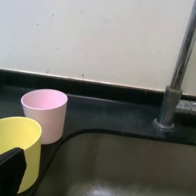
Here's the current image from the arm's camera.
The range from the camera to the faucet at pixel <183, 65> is 0.303 m.
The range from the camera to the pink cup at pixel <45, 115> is 0.266 m.
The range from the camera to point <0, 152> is 0.236 m.
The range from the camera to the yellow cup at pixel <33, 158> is 0.208 m.
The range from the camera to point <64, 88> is 0.432 m.
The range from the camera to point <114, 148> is 0.314 m.
